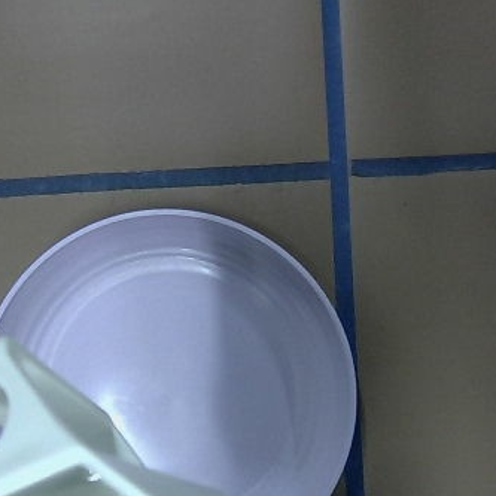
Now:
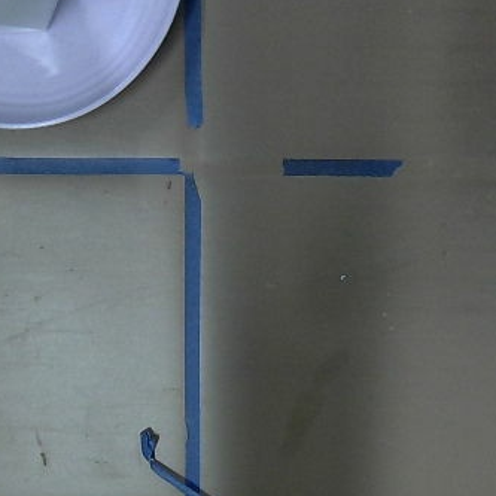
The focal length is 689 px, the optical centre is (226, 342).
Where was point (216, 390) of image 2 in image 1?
out of view
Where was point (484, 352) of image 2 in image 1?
out of view
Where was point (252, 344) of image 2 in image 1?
out of view
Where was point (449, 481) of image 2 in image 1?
out of view
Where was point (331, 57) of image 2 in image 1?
out of view
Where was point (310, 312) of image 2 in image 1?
out of view
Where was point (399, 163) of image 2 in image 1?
out of view
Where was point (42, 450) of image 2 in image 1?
out of view
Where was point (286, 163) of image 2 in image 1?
out of view
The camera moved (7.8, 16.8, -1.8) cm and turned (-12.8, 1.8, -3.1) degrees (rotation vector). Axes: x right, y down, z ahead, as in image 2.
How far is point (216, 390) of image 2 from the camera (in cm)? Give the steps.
Same point in image 1: out of view, so can't triangulate
Depth by eye ≈ 46.2 cm
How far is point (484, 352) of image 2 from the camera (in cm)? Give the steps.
Same point in image 1: out of view, so can't triangulate
Depth by eye ≈ 45.7 cm
